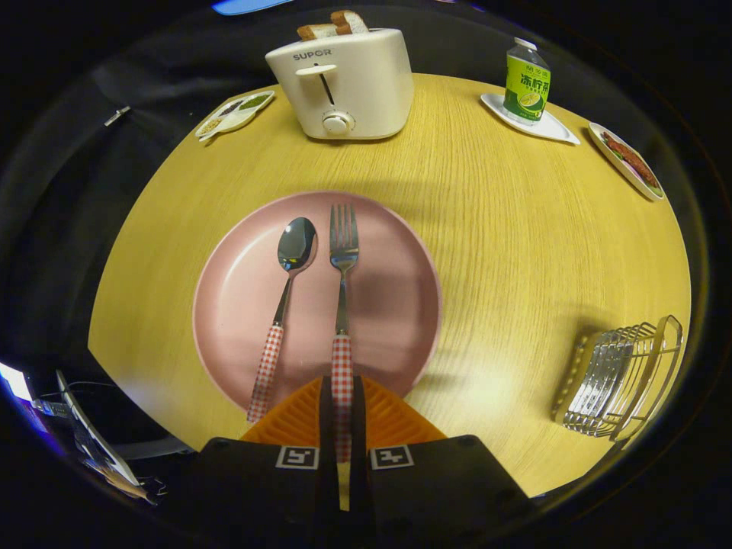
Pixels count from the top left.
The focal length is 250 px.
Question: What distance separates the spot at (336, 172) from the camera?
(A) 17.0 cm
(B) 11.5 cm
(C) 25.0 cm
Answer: (C)

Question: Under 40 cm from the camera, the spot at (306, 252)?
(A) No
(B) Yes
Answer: (B)

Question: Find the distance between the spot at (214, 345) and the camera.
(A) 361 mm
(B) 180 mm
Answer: (B)

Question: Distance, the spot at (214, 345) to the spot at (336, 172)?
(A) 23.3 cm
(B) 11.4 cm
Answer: (A)

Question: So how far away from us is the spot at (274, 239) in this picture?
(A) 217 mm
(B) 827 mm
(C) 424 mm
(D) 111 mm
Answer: (A)

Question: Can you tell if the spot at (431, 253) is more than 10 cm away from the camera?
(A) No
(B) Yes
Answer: (B)

